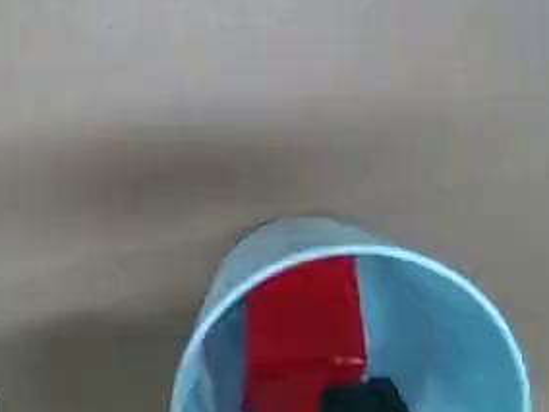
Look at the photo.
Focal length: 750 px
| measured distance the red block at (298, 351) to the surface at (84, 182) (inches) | 3.4 |
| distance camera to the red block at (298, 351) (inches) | 7.6 |
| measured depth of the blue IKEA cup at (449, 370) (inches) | 7.6 |
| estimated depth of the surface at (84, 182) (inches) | 9.0 |
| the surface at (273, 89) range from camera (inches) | 9.1 |
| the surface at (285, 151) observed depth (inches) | 9.2 |
